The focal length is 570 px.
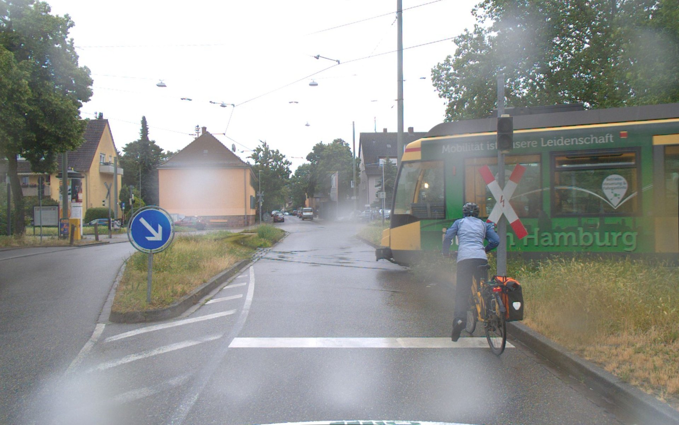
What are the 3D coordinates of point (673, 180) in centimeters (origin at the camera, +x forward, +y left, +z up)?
(1068, -615, 51)

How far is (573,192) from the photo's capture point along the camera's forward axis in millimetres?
9601

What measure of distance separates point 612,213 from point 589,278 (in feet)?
12.1

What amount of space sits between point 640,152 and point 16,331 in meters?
10.9

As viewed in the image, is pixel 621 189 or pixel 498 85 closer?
pixel 621 189

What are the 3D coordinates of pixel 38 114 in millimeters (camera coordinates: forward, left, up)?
(27009, 14509, 4275)

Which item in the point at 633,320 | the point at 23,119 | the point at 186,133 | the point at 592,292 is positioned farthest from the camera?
the point at 23,119

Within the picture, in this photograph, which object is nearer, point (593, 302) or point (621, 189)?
point (593, 302)

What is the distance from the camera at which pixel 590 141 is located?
11.3m

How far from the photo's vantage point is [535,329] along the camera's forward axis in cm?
592

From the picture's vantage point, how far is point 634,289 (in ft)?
23.0

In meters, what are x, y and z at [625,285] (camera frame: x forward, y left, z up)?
(7.35, -3.61, -0.93)

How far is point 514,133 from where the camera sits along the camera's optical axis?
1182 centimetres

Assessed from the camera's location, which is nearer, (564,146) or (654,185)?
(654,185)

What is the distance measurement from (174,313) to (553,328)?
5.23m

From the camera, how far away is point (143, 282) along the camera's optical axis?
35.3 feet

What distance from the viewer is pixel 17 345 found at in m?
7.06

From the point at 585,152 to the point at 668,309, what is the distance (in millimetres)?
5382

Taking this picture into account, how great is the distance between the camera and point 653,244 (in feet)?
35.5

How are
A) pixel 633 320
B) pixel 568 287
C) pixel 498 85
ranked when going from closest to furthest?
pixel 633 320 → pixel 568 287 → pixel 498 85

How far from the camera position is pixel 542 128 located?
38.5 feet

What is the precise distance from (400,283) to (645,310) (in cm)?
530

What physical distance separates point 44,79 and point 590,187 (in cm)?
2729
